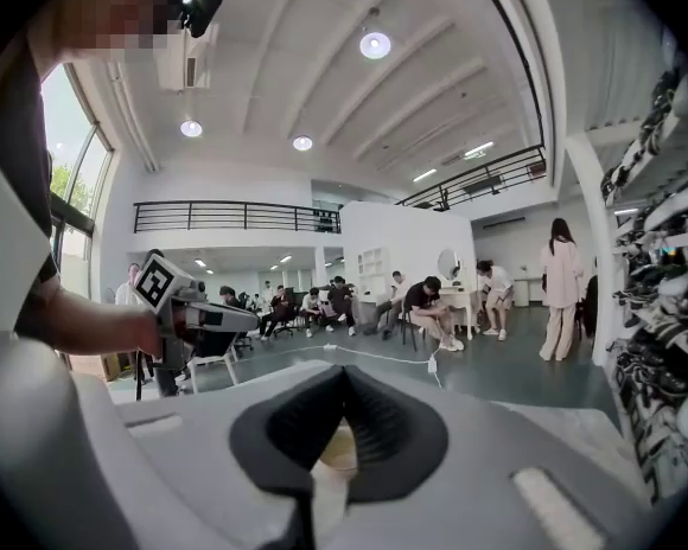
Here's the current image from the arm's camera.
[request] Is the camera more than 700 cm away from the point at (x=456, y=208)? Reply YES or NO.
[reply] NO
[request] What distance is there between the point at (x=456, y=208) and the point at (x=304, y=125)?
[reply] roughly 583 cm
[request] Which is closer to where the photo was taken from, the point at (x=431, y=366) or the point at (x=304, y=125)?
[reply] the point at (x=431, y=366)
